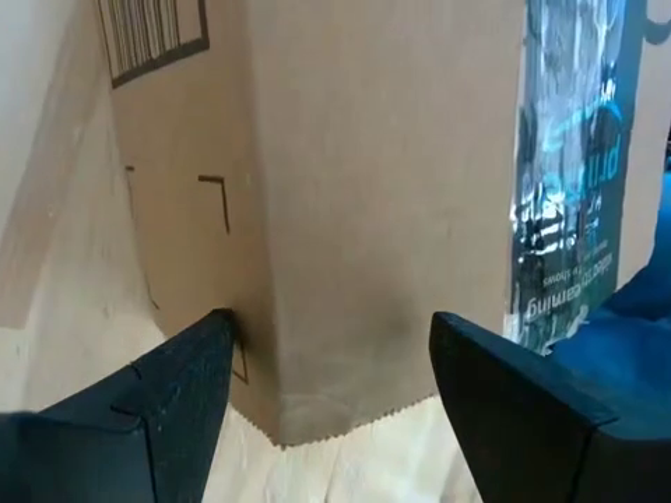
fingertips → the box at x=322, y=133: 0.047 m
